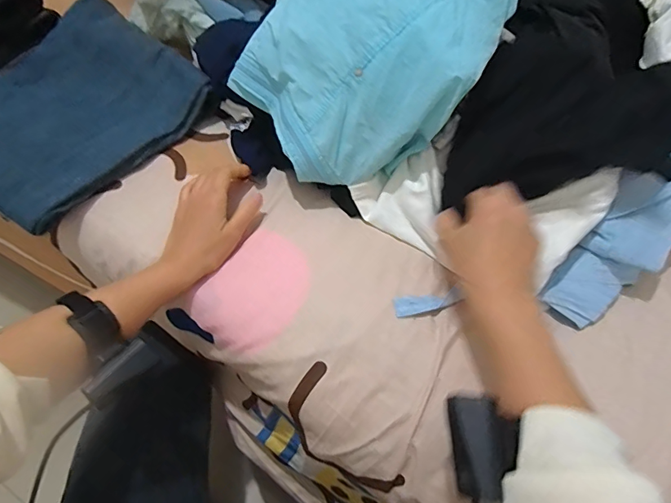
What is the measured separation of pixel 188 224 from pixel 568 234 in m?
0.38

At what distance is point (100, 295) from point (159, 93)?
318mm

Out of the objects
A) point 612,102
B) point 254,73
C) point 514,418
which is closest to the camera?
point 514,418

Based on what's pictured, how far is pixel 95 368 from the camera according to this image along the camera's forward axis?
15.32 inches

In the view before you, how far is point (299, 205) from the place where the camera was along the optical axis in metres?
0.53

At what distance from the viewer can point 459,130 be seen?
0.49m

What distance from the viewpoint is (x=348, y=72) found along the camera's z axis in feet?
1.52

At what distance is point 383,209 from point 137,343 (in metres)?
0.30

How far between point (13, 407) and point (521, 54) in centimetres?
56.5

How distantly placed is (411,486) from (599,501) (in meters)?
0.19

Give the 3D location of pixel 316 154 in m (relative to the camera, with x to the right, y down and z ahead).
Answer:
(-0.023, -0.104, 0.483)

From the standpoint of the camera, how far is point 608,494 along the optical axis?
282 mm

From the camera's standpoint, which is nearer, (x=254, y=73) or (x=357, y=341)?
(x=357, y=341)

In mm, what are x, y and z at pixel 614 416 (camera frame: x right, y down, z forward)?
(237, 143, 415)

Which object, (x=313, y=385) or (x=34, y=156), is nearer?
(x=313, y=385)

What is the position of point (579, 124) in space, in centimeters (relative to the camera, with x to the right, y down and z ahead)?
(21.6, -11.4, 43.2)

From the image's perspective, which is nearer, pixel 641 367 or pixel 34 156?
pixel 641 367

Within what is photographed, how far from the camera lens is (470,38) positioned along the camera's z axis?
1.447ft

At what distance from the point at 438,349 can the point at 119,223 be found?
39.0 centimetres

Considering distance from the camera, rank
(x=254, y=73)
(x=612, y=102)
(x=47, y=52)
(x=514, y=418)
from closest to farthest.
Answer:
(x=514, y=418) → (x=612, y=102) → (x=254, y=73) → (x=47, y=52)

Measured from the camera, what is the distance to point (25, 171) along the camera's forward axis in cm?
50.9

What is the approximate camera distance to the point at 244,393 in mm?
579

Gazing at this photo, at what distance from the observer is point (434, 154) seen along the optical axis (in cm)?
50.3
